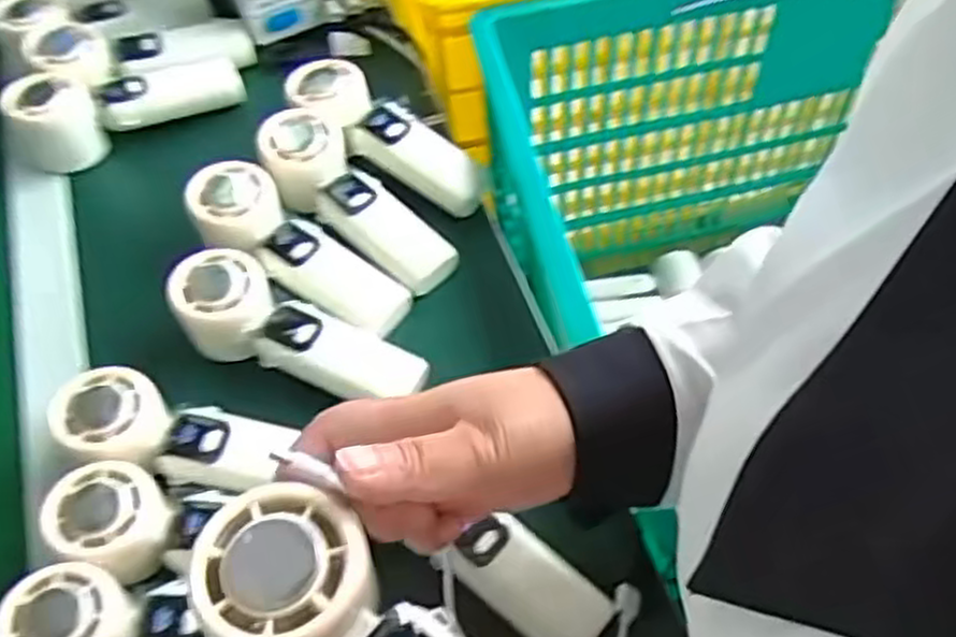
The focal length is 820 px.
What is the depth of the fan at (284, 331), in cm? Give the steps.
Opposite edges: (182, 259), (405, 394)
Actual size ≈ 17.0 cm
Apparent size = √((405 − 182)² + (394 − 259)²) = 261 px
Depth = focal length × actual size / apparent size = 820 × 17.0 / 261 = 53.4 cm
